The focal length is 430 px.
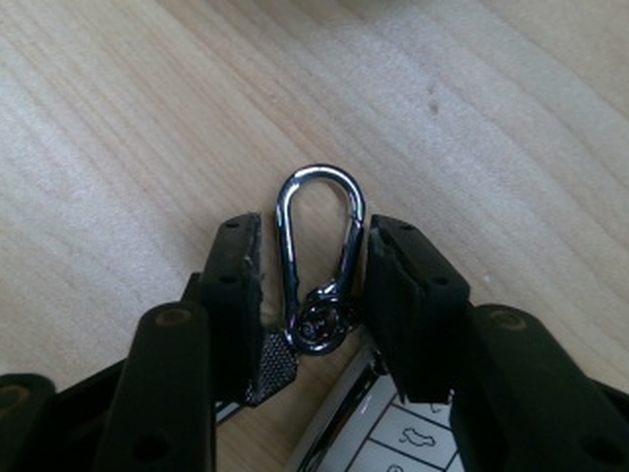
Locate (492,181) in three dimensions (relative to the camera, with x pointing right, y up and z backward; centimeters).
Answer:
(4.6, 1.4, -11.5)

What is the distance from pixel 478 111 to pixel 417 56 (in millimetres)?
21

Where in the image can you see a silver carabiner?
[319, 236]

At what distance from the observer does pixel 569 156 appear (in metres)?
0.12

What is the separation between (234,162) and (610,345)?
0.12 metres

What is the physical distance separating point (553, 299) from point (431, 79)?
0.07 meters

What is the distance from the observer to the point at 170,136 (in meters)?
0.10

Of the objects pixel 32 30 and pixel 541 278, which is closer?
pixel 32 30

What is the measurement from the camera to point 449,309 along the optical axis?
0.241ft

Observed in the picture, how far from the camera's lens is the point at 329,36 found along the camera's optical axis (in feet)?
0.34

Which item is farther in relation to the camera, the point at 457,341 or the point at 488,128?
the point at 488,128

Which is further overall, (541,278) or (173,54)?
(541,278)

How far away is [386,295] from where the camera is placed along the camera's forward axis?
0.277 feet

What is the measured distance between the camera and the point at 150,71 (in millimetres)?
98

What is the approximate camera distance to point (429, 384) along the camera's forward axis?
78 mm

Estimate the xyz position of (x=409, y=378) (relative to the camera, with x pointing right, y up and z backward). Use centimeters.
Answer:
(1.7, -2.5, -7.7)

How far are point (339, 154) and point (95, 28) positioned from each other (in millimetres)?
65

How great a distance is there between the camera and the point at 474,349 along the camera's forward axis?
0.223ft

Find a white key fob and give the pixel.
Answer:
[398,435]
